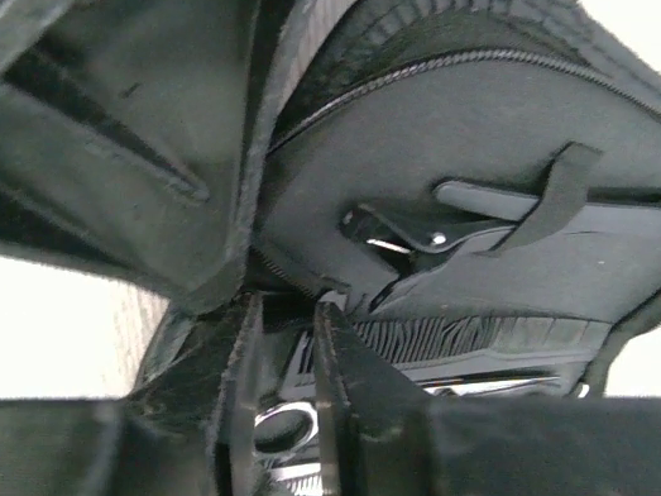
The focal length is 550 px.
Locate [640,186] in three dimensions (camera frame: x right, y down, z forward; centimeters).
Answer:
(10.4, -2.1, 18.9)

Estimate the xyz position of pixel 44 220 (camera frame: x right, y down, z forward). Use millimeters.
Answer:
(-46, -4, 86)

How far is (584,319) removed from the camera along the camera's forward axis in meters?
0.255

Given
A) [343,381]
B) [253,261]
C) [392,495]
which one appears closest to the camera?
[392,495]

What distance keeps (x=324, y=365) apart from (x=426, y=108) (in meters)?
0.069

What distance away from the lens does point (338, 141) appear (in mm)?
128

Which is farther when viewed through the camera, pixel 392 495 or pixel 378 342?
pixel 378 342

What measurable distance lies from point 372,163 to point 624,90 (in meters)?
0.075

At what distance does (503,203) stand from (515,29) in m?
0.049

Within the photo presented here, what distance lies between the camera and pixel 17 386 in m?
0.189

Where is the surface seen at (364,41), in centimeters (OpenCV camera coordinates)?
(0.7, -4.3, 11.5)

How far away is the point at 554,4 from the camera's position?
0.132m

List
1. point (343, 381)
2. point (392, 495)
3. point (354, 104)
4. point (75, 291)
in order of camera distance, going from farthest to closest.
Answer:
1. point (75, 291)
2. point (354, 104)
3. point (343, 381)
4. point (392, 495)

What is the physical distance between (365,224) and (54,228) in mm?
82

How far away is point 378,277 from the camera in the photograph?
0.543 feet

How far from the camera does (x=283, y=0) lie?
0.261ft

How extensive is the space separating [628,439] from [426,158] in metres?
0.115

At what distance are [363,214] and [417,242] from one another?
0.70 inches

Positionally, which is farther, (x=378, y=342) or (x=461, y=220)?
(x=378, y=342)

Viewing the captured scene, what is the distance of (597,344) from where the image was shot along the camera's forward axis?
266 millimetres

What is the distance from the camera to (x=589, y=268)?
224mm

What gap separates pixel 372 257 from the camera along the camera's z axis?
0.158m

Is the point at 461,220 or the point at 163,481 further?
the point at 461,220
